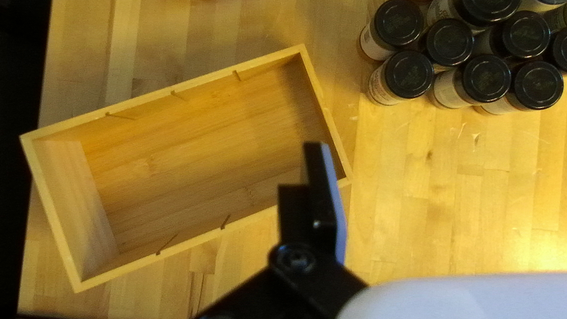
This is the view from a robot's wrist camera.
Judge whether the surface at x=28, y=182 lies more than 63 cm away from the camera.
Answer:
Yes.
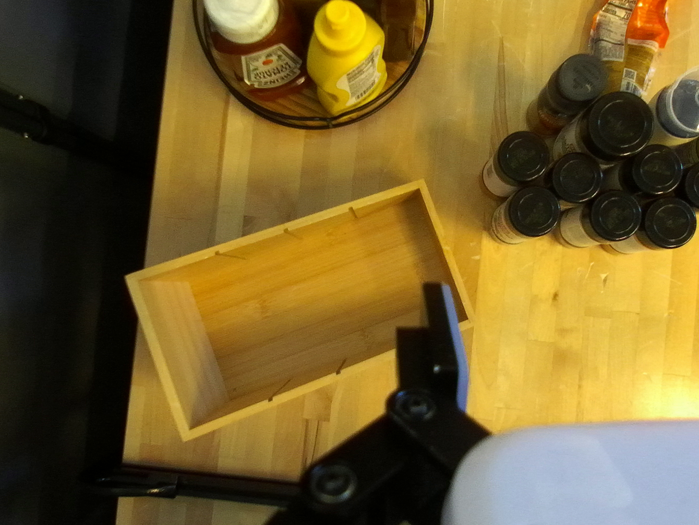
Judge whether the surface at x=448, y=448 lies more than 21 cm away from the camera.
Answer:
No.
